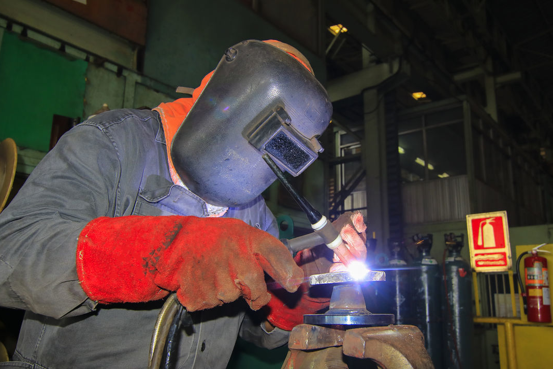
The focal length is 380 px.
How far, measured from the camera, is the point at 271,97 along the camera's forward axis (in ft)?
3.68

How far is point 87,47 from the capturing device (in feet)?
9.95

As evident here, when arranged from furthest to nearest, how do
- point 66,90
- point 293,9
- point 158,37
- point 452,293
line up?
point 293,9, point 452,293, point 158,37, point 66,90

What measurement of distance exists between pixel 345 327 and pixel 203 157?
0.67 m

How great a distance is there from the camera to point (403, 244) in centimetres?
612

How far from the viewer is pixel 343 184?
39.4ft

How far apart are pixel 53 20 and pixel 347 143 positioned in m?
10.5

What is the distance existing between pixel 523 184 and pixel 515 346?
10.7m

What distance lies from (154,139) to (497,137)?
40.3 feet

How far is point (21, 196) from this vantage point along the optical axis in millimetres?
939

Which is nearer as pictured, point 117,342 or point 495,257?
point 117,342

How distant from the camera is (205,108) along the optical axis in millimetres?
1161

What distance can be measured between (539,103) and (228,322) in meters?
16.0

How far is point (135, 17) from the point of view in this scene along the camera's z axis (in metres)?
3.31

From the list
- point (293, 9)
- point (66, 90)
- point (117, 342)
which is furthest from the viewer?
point (293, 9)

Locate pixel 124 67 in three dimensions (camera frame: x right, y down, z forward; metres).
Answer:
(-1.22, -0.94, 3.18)

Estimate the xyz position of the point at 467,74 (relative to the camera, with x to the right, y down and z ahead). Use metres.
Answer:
(5.69, -3.27, 11.21)

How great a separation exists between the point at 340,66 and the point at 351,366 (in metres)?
9.61

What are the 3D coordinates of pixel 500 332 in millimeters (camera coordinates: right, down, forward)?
(2642, 1745, 4361)

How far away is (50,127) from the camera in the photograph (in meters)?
2.74

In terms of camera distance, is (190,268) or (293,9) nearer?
(190,268)

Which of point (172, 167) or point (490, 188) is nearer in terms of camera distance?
point (172, 167)

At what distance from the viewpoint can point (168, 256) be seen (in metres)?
0.81
